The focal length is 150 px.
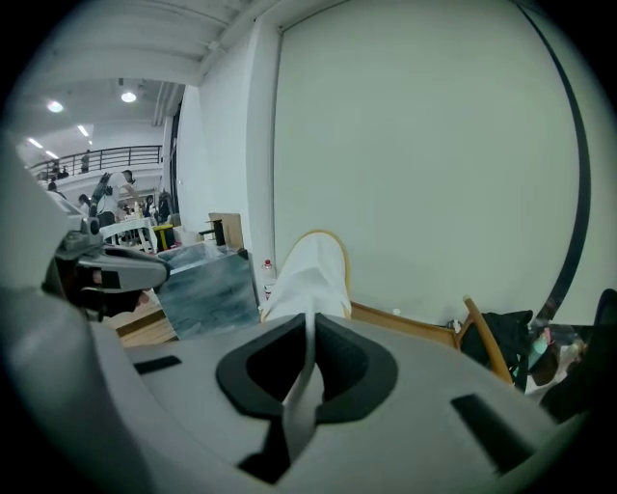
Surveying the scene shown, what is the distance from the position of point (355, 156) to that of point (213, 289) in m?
0.94

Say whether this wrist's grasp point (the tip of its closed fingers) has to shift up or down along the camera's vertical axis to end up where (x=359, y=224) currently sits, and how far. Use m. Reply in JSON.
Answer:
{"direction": "up", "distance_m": 0.129}

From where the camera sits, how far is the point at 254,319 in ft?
2.96

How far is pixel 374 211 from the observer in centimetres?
58.8

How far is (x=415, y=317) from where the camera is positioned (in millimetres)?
582

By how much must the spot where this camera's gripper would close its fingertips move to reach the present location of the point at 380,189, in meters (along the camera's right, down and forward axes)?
(0.295, -0.268, 0.447)

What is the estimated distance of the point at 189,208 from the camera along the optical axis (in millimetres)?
1540

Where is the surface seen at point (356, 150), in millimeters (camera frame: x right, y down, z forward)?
(197, -400, 561)

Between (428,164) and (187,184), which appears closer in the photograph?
(428,164)

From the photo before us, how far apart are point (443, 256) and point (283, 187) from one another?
0.87 metres

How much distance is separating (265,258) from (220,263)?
295mm

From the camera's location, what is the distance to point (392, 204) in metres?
0.54

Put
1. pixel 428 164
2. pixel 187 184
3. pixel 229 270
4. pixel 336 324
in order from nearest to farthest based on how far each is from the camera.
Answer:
pixel 336 324 < pixel 428 164 < pixel 229 270 < pixel 187 184

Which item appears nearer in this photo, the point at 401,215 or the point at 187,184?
the point at 401,215

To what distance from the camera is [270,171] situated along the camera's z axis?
825 mm

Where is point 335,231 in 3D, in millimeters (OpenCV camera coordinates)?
(120, -49, 700)

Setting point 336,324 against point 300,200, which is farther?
point 300,200

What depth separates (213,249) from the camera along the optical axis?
83.3 cm

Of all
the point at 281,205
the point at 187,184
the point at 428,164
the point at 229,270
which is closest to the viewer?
the point at 428,164

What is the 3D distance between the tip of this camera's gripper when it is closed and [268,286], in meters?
0.87

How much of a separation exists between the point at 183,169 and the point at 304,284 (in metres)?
2.50

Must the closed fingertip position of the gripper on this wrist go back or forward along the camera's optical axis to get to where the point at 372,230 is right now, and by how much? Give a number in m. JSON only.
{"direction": "forward", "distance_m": 0.503}

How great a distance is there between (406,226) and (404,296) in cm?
33.4

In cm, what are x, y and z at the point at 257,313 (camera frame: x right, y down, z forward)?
(-37.5, 50.6, 92.0)

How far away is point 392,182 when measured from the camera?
0.52 metres

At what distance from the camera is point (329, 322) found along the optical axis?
91 millimetres

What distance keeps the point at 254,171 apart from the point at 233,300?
757mm
